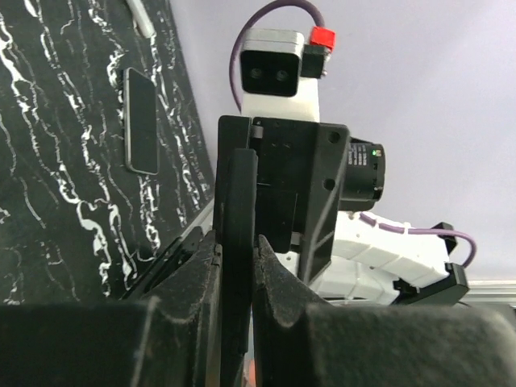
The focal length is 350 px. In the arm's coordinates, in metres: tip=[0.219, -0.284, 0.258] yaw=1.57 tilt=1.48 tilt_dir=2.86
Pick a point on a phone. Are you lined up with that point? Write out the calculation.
Phone: pixel (141, 136)
Going straight down, the gripper lands: left of the image
Offset right in the image: about 0.229 m
Offset up in the image: about 0.234 m
Image right, in the arm's axes = (cos(yaw), sin(yaw)) = (cos(1.57), sin(1.57)) = (0.001, 1.000)
Image up, in the arm's axes = (-sin(yaw), cos(yaw)) = (-1.000, 0.001)
Move = offset right * image right + offset up * image up = 0.229 * (0.001, 1.000) + 0.234 * (-1.000, 0.001) = (-0.234, 0.229) m
Target = tip + move = (0.219, -0.284) + (-0.234, 0.229) = (-0.015, -0.055) m
Length of the move = sqrt((-0.234)^2 + 0.229^2) = 0.327 m
Lined up (within 0.02 m)? 0.327 >= 0.02, so no
